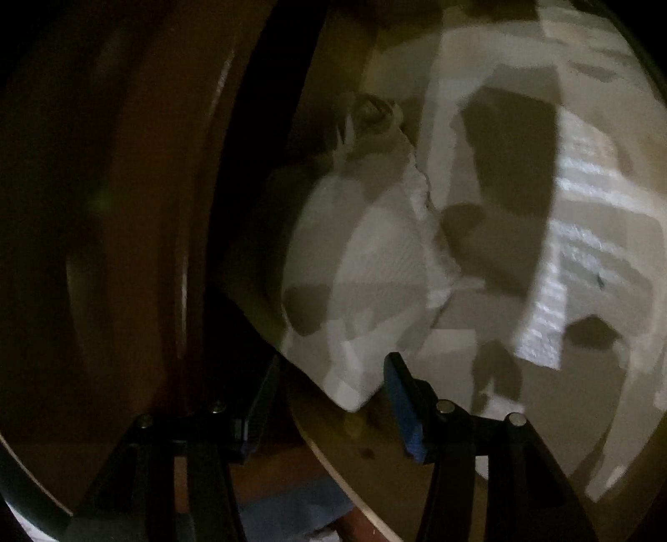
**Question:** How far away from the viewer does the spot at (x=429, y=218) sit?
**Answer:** 12.7 cm

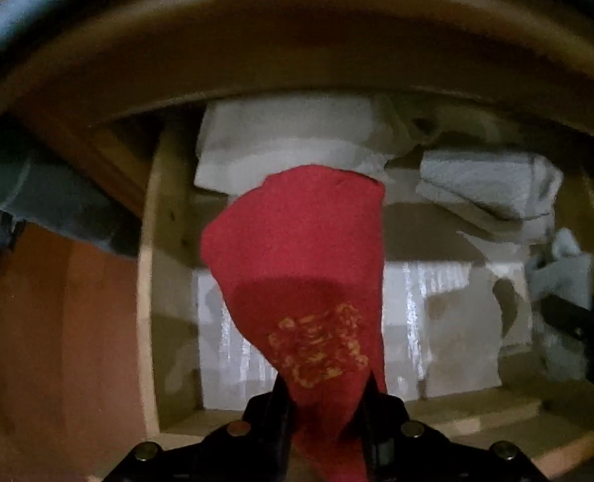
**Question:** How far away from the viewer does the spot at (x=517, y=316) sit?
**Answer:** 21.1 cm

